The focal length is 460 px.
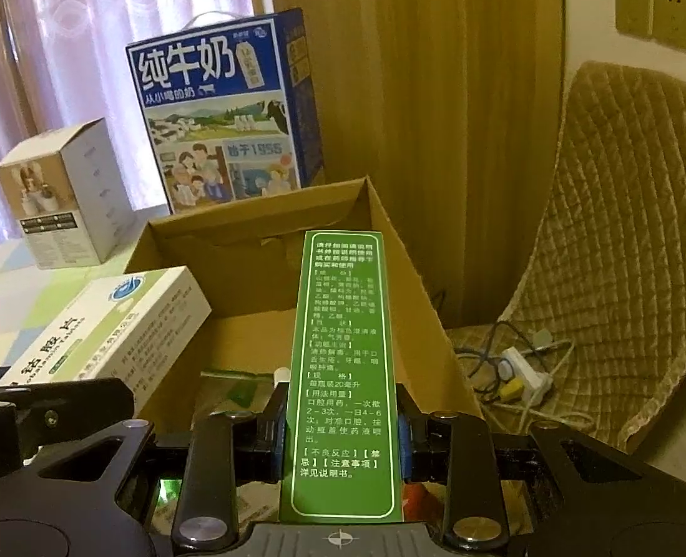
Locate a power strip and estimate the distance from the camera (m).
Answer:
(522,375), 0.716 m

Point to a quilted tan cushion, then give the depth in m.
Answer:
(653, 238), 0.524 m

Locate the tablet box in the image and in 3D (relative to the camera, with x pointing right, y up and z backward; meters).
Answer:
[117, 325], at (-0.087, -0.018, -0.165)

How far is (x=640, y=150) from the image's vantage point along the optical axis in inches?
20.75

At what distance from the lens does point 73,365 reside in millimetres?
150

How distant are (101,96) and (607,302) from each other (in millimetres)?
1539

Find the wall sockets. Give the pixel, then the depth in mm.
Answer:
[656,14], 461 mm

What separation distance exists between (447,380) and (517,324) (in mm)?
694

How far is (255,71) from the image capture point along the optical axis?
509 mm

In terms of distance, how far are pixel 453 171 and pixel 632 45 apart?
0.39 m

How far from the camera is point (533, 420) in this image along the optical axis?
68.8 centimetres

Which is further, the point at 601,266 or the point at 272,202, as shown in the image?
the point at 601,266

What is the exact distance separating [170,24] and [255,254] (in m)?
1.20

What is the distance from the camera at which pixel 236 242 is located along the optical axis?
16.89 inches

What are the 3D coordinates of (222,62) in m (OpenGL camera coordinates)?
(-0.145, 0.262, -0.510)

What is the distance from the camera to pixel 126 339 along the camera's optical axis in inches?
6.17

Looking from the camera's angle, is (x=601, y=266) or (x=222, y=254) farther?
(x=601, y=266)

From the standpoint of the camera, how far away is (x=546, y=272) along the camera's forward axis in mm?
803

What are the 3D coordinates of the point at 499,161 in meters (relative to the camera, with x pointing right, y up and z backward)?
(0.291, 0.217, -0.818)

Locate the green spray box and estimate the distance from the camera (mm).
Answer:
[344,369], 122 mm

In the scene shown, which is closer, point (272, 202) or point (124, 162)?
point (272, 202)

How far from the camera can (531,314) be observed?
2.788ft
